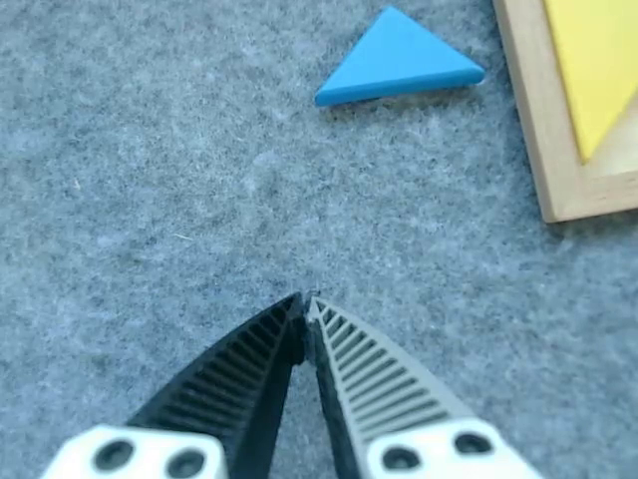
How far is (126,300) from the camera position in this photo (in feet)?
0.455

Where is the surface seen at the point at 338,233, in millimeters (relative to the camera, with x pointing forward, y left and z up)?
(133, -6, 2)

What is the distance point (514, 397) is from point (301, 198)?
0.082 m

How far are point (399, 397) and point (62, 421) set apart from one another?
11.1 cm

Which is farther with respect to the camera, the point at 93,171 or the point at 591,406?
the point at 93,171

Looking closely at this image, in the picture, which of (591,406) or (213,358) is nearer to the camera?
(213,358)

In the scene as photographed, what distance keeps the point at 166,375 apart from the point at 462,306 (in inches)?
3.51

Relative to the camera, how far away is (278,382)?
106 mm

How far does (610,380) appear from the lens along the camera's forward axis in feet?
0.399

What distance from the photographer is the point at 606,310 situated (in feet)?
0.403

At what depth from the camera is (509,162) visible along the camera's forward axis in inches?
5.06

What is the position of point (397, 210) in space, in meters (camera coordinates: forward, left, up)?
(0.131, -0.023, 0.009)

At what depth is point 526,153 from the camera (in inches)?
5.03

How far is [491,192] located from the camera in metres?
0.128

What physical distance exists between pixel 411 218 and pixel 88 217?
100 mm

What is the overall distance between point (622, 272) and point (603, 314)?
13 mm

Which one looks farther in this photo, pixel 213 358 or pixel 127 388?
pixel 127 388

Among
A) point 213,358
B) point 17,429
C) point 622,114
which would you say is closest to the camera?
point 213,358

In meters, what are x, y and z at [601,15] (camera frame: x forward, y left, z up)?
(0.120, -0.075, 0.060)

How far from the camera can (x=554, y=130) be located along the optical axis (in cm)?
12.0

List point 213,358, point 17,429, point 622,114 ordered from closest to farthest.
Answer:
point 213,358
point 622,114
point 17,429

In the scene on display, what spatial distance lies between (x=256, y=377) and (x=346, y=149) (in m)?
0.071

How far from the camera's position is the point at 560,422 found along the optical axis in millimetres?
122
